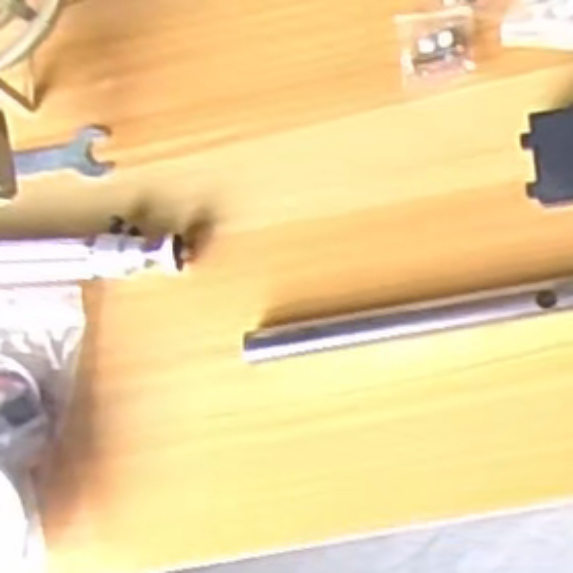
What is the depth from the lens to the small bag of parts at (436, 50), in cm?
67.1
